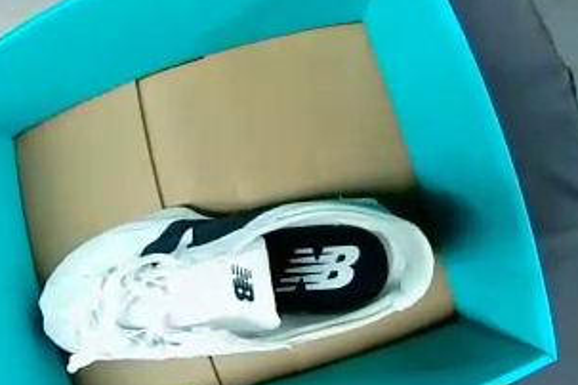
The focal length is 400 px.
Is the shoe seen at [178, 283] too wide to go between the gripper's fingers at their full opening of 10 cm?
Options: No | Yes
No
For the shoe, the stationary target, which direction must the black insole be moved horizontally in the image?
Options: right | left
left
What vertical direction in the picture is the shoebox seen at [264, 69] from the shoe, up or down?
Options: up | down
up
